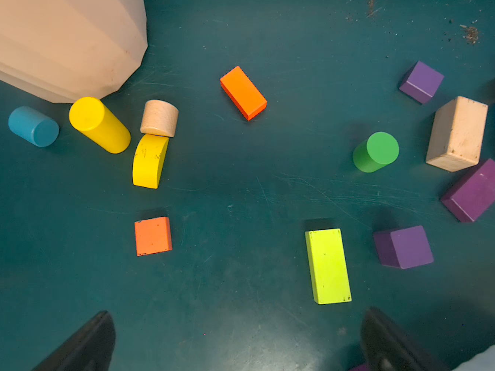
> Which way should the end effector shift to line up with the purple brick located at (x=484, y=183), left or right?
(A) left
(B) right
(B)
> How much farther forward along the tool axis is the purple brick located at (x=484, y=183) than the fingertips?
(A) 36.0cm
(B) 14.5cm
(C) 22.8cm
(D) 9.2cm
(B)
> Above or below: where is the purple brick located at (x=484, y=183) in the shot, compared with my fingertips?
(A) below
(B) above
(B)
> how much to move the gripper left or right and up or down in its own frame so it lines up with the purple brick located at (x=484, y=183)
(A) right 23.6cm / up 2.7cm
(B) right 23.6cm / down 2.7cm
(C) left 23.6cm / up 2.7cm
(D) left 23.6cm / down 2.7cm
(B)
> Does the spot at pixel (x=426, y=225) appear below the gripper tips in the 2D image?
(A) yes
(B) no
(B)
